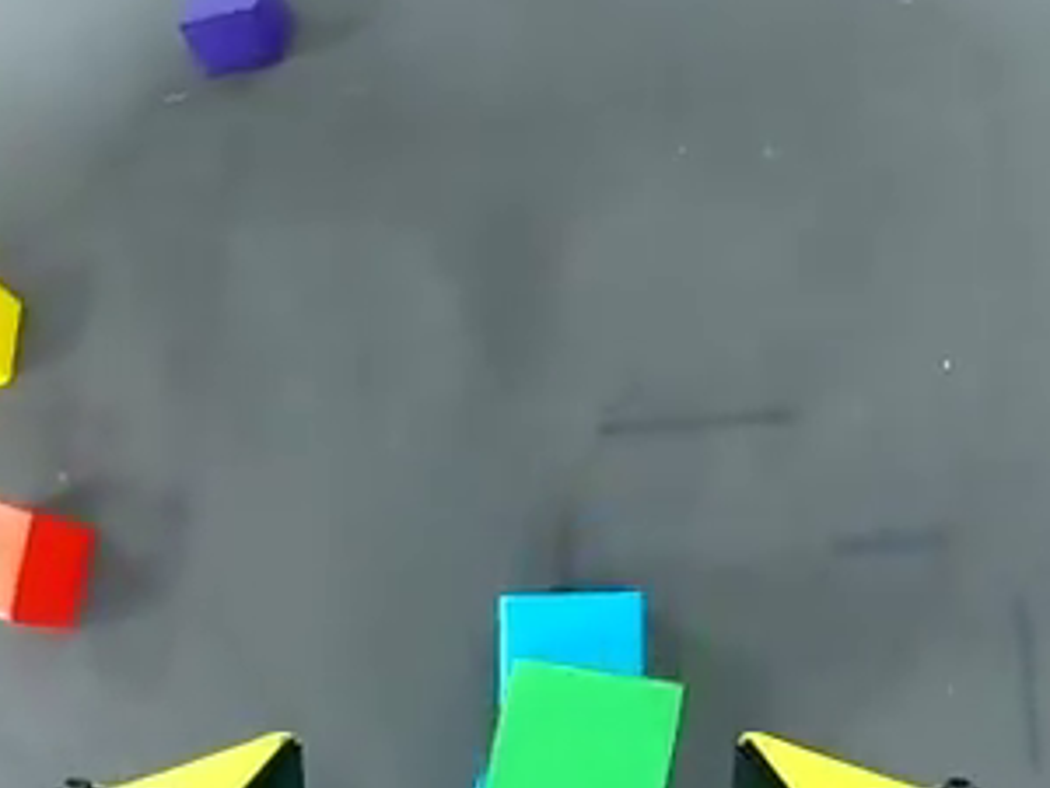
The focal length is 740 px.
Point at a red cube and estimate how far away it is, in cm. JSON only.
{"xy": [19, 562], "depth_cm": 15.2}
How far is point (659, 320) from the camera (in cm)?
19.4
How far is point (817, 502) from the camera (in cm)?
18.3
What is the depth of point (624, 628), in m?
0.148
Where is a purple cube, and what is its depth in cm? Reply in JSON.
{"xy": [236, 19], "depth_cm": 19.6}
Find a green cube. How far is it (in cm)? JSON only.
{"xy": [586, 737], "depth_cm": 11.7}
